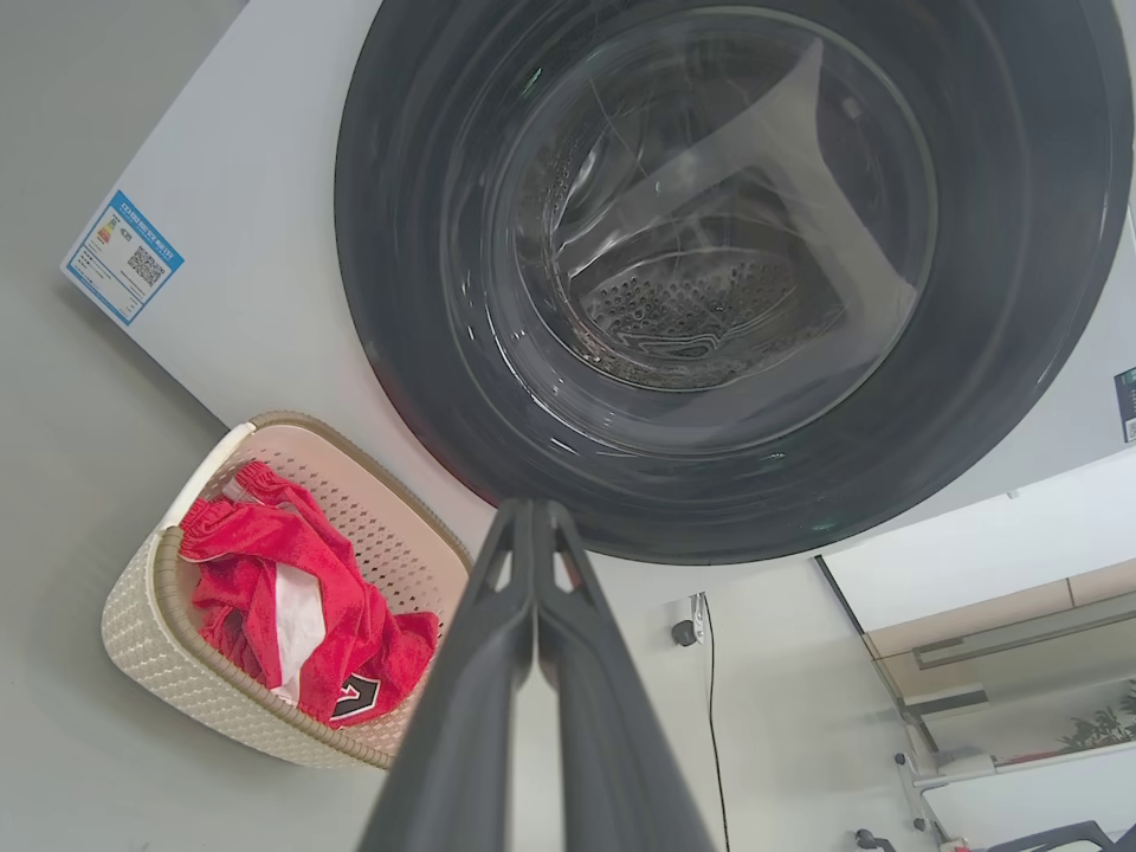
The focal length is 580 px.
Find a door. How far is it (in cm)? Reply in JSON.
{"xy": [428, 354], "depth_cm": 39.2}
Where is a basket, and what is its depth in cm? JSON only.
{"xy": [155, 650], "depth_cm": 30.5}
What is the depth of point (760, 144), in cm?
35.0
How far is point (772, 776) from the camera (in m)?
1.30
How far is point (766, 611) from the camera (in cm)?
183.2
